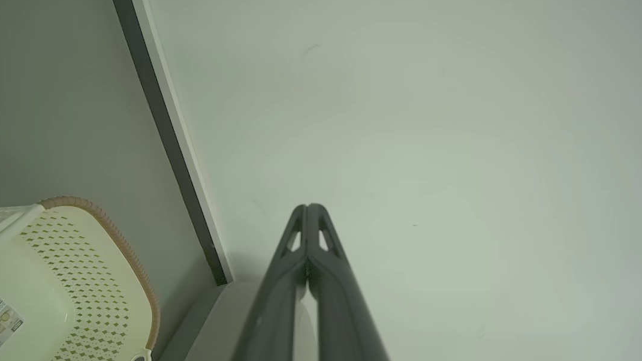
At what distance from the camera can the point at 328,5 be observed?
0.46 m

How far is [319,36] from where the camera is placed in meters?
0.48

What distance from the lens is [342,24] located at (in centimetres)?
46.9

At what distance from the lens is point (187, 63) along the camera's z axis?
531mm

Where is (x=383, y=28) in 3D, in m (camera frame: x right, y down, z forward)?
(0.096, -0.236, 0.461)

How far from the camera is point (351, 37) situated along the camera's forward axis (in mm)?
472

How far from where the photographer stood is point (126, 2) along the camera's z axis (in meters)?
0.47

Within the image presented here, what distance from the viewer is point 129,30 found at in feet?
1.65

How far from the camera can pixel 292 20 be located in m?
0.48

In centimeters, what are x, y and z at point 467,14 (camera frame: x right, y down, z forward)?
(21.5, -24.4, 43.5)

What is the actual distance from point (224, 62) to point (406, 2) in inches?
12.45

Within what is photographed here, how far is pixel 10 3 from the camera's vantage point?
0.32 m

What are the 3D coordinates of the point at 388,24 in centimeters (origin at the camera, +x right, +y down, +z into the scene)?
(10.3, -24.2, 45.8)
